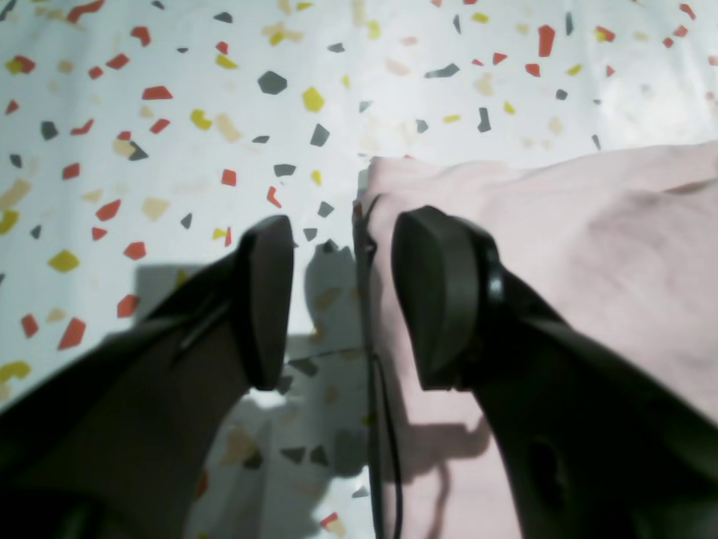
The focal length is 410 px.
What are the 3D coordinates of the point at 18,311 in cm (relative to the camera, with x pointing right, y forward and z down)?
(-14.8, 17.7, 1.8)

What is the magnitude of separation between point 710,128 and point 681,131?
17 mm

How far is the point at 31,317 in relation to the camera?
0.177m

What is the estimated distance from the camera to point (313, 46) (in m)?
0.217

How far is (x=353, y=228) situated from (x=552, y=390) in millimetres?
135

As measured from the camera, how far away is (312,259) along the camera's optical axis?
188 mm

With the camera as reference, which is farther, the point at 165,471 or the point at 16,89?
the point at 16,89

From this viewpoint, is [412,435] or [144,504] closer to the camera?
[144,504]

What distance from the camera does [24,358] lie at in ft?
0.565

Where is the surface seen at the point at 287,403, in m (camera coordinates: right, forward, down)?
(-0.030, 0.172, 0.057)

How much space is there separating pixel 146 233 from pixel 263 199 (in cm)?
5.6

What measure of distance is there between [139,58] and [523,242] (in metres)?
0.214

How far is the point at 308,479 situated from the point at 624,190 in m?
0.197

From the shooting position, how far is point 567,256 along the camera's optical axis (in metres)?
0.184

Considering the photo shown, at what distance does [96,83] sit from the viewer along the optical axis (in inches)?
8.13

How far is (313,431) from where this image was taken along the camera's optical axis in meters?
0.170

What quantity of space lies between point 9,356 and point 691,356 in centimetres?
29.3

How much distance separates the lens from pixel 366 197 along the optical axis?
7.54 inches

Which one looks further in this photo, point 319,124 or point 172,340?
point 319,124

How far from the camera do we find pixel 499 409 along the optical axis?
8.3 cm

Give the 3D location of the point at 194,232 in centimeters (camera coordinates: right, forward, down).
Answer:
(-7.6, 19.0, -1.7)
